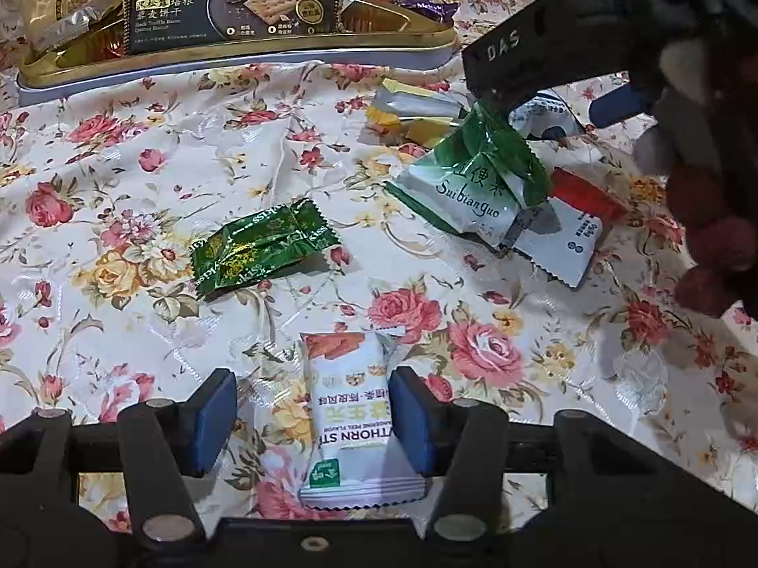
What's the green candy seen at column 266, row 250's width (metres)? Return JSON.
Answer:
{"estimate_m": 0.026}
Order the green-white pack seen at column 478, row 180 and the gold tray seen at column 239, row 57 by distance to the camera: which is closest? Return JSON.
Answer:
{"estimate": "green-white pack"}
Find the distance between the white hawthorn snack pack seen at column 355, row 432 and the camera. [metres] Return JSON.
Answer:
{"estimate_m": 0.146}
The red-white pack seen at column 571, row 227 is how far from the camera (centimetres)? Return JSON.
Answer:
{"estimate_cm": 20.0}
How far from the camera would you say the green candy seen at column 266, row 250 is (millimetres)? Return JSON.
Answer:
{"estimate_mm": 185}
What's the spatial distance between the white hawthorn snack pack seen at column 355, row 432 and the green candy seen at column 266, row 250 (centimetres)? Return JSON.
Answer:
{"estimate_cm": 7.5}
